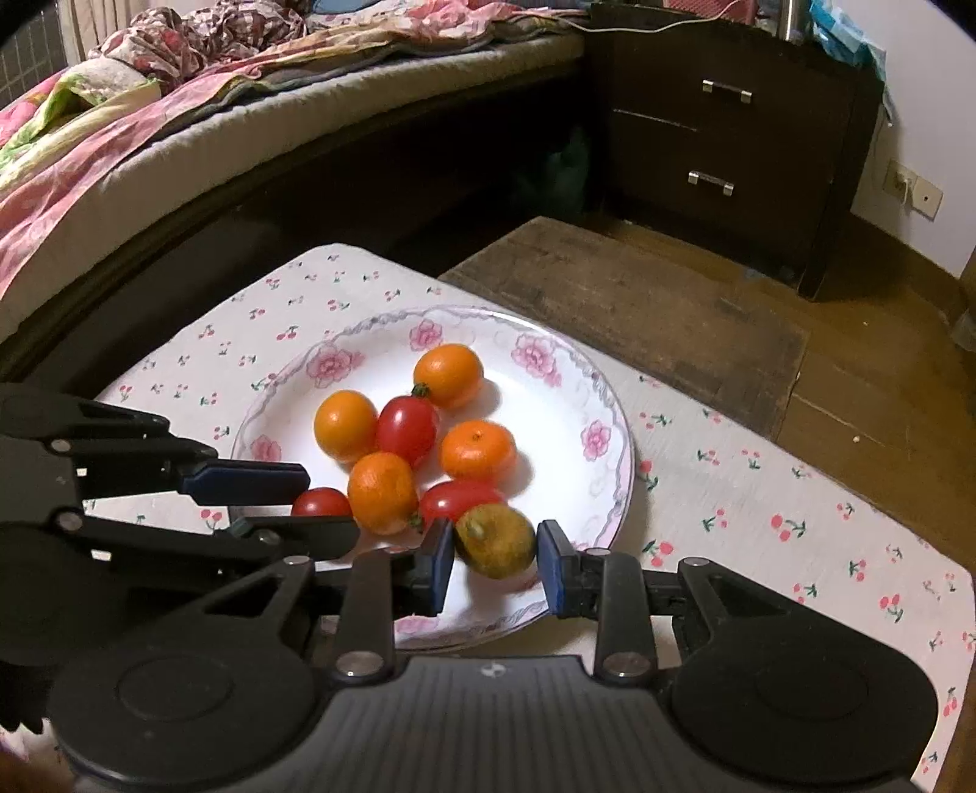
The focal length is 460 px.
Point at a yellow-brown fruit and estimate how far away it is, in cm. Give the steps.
Pixel: (496, 541)
Edges: (486, 502), (505, 578)
Apparent span = sqrt((505 - 486)^2 + (578 - 502)^2) = 78 px
True span ≈ 2.5 cm
Distance = focal length * true span / apparent span = 460 * 2.5 / 78 = 14.7 cm
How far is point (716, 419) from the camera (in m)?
0.23
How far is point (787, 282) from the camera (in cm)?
75.6
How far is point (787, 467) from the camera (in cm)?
20.2
